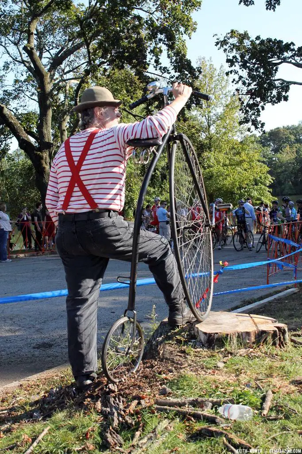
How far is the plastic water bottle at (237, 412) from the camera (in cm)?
274.4
